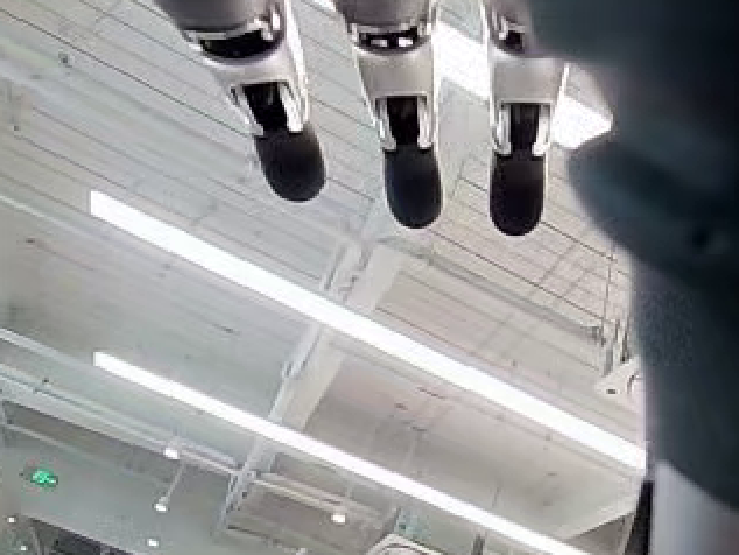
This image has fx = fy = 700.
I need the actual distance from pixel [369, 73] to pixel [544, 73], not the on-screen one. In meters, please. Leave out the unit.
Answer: 0.036
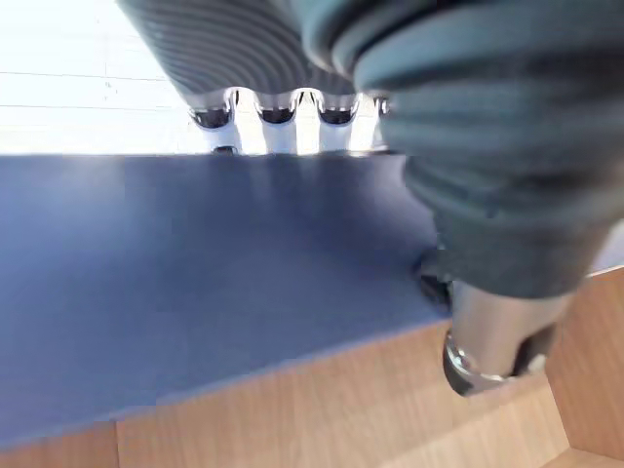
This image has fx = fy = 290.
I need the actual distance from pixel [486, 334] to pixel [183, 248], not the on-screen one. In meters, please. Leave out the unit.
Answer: 0.075
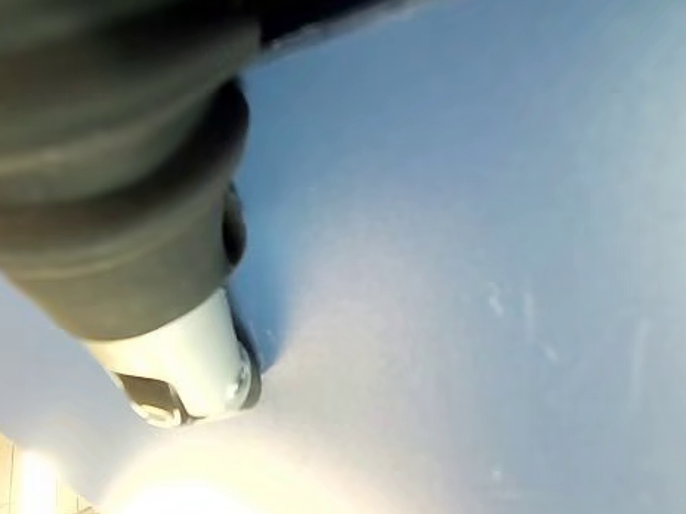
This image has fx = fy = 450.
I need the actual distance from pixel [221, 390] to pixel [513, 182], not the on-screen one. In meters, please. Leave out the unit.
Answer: 0.080
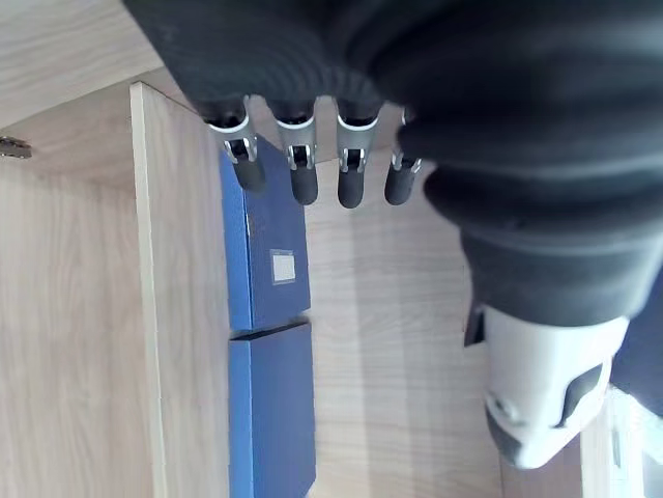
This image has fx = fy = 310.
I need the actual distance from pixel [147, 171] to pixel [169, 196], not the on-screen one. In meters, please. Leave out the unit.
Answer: 0.032
